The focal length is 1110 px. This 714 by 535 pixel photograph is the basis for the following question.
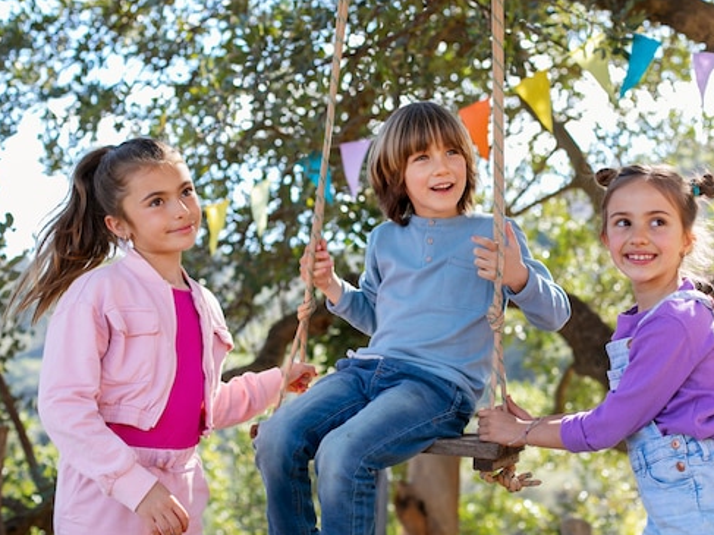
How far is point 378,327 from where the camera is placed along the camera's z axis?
2.80 meters

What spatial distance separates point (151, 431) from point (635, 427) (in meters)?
1.06

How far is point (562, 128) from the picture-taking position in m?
5.52

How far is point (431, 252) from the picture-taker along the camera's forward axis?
9.14 ft

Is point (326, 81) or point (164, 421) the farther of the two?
point (326, 81)

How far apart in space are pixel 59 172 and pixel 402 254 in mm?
2809

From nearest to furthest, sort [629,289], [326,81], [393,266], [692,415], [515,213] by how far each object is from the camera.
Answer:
[692,415] < [393,266] < [326,81] < [515,213] < [629,289]

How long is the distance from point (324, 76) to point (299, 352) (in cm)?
188

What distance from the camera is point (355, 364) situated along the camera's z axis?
2.74m

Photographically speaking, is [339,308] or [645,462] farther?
[339,308]

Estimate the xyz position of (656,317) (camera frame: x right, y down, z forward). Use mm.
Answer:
(622, 104, 2302)

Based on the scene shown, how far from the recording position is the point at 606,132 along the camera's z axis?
5742mm

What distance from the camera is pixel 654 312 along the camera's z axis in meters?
2.31

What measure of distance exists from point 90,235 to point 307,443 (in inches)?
28.9

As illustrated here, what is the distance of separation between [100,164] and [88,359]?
0.53 m

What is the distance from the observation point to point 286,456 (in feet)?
8.26

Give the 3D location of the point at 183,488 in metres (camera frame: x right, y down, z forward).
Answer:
(-0.39, 0.50, 2.52)

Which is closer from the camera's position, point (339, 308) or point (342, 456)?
point (342, 456)

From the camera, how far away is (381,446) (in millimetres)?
2429

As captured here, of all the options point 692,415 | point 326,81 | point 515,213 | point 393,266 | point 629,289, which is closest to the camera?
point 692,415

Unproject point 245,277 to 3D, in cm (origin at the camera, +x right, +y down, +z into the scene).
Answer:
(-55, 5, 545)

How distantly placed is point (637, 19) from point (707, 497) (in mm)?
2692

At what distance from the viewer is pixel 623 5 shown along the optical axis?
4916 millimetres
